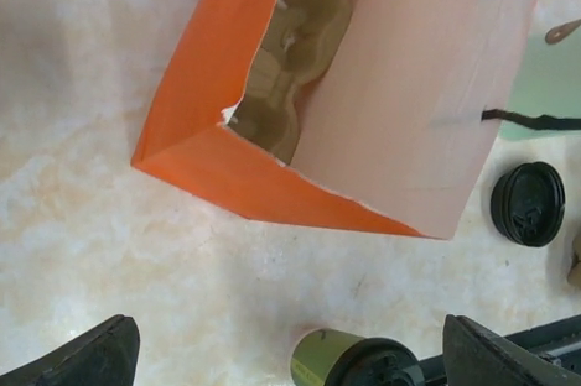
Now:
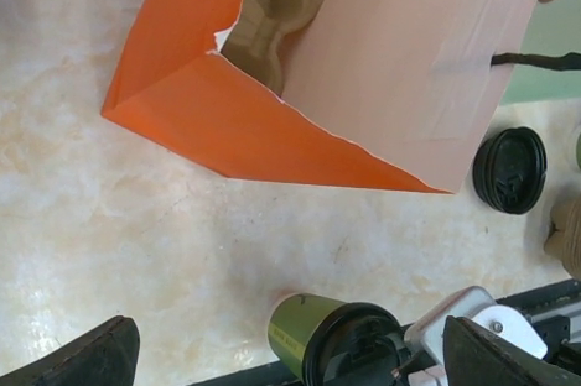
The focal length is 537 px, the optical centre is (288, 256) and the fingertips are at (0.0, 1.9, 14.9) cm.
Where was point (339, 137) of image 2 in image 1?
[335, 194]
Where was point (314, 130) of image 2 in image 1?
[313, 188]
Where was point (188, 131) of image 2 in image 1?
[209, 181]
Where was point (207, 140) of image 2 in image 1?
[226, 189]
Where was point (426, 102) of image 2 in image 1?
[425, 152]
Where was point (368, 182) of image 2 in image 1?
[371, 228]
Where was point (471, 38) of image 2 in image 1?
[464, 94]
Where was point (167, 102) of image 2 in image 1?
[188, 158]
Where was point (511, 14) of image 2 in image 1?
[499, 71]
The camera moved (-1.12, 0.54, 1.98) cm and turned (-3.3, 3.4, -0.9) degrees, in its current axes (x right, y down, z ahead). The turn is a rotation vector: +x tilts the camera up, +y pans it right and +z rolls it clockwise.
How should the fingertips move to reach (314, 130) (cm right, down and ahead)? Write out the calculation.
Match in image 1: (313, 188)
Lens distortion: small
With the camera's turn undone = (313, 188) rotated by (3.3, -3.4, 0.9) degrees = (283, 157)
Parallax in x = 283 - 314 = -31 px
Pixels from centre = 283 - 288 = -5 px
Depth = (focal length × move right - pixels from centre × move ahead) / parallax = (537 × (-1.12) - (-5) × 1.98) / (-31) = (-601.44 - (-9.9)) / (-31) = -591.54 / (-31) = 19.1 cm
Right of the camera = (x - centre x) × depth / focal length = (314 - 288) × 19.1 / 537 = 0.9 cm
Down from the camera = (y - centre y) × depth / focal length = (130 - 256) × 19.1 / 537 = -4.5 cm
From the fingertips = (right, down, depth) - fingertips = (0.9, -4.5, 19.1) - (0.0, 1.9, 14.9) = (0.9, -6.4, 4.2) cm
Between the fingers? no
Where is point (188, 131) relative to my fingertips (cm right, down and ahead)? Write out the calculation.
Match in image 1: (209, 181)
Lens distortion: small
With the camera's turn undone = (209, 181) rotated by (3.3, -3.4, 0.9) degrees = (177, 147)
Parallax in y = 147 - 131 = 16 px
Pixels from centre = 147 - 256 = -109 px
Depth = (focal length × move down - pixels from centre × move ahead) / parallax = (537 × 0.54 - (-109) × 1.98) / 16 = (289.98 - (-215.82)) / 16 = 505.8 / 16 = 31.6 cm
Right of the camera = (x - centre x) × depth / focal length = (188 - 288) × 31.6 / 537 = -5.9 cm
Down from the camera = (y - centre y) × depth / focal length = (131 - 256) × 31.6 / 537 = -7.4 cm
From the fingertips = (right, down, depth) - fingertips = (-5.9, -7.4, 31.6) - (0.0, 1.9, 14.9) = (-5.9, -9.3, 16.7) cm
Between the fingers? no
